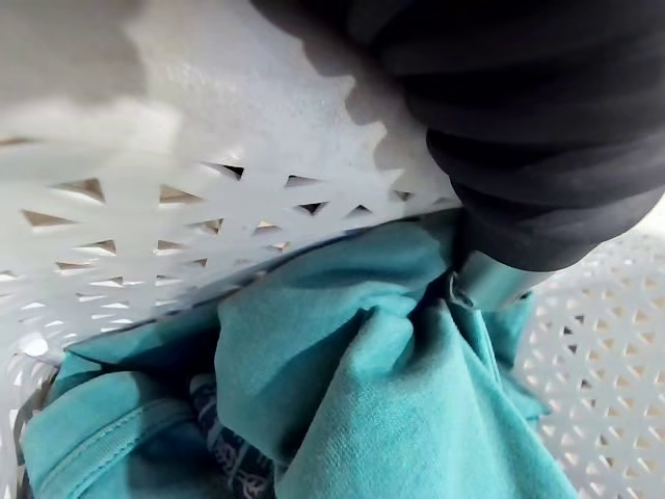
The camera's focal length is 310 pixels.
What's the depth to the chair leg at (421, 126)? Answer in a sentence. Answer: I can't spot any chair leg.
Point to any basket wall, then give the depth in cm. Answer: (156, 229), 7.4 centimetres
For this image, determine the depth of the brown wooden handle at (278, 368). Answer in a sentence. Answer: This photo doesn't show any brown wooden handle.
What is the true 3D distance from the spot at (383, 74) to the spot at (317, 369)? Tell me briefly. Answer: approx 6.7 centimetres
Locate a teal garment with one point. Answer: (395, 395)
